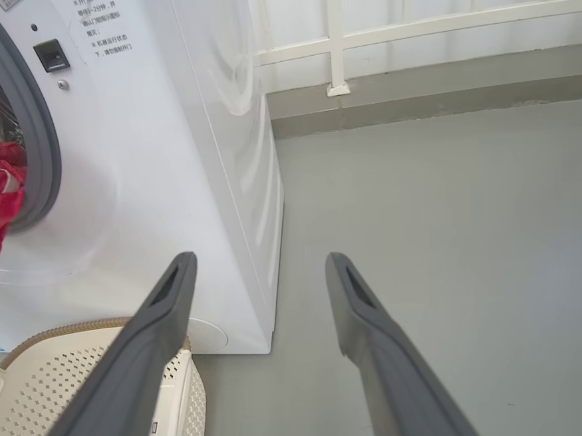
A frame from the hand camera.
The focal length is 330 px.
Is the surface at 498,226 nearer to the camera than the surface at 88,96, or the other way round?
1) the surface at 88,96 2) the surface at 498,226
1
How far do you reckon the surface at 88,96 is from the surface at 359,161?
1) 0.703 m 2) 1.348 m 3) 0.367 m 4) 2.586 m
1
Is the surface at 359,161 or is the surface at 107,30 the farther one from the camera?
1) the surface at 359,161 2) the surface at 107,30
1
If I'm looking through this camera, how far away is the surface at 221,315?
1) 0.126 m 2) 0.419 m 3) 0.069 m 4) 0.230 m
2
Find the distance between the surface at 320,379 and the camera.
1) 0.470 m 2) 0.163 m 3) 0.277 m 4) 0.798 m
1
